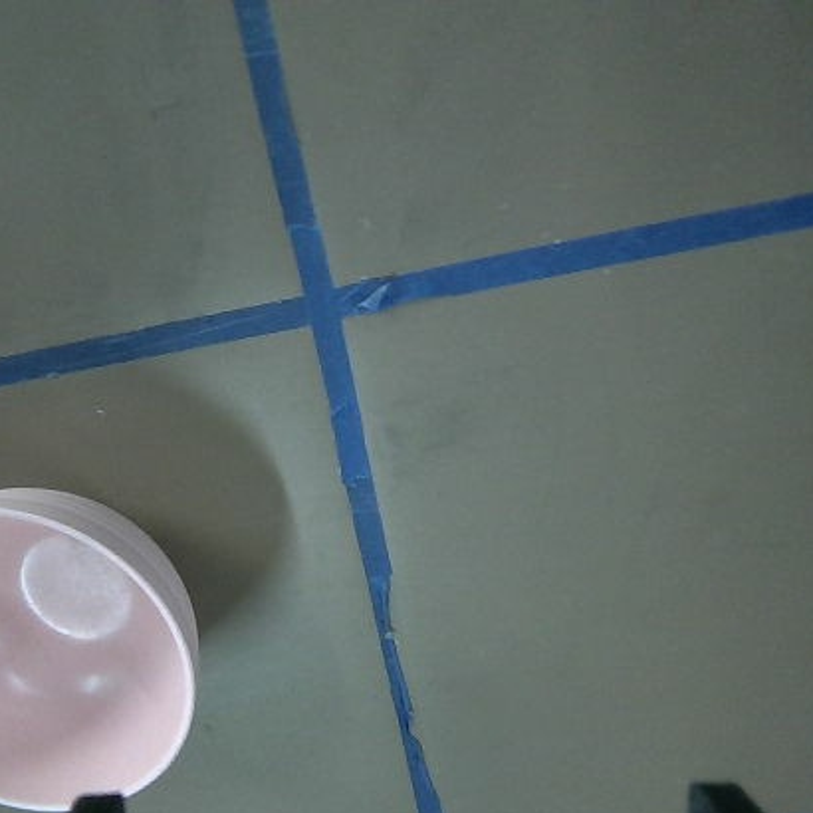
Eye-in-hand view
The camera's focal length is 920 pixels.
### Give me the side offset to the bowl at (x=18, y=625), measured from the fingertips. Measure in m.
Left: 0.137 meters

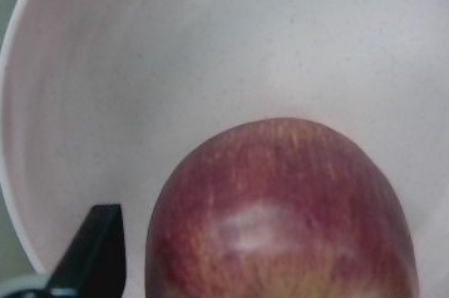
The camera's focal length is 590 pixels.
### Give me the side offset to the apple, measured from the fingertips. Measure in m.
Left: 0.005 meters

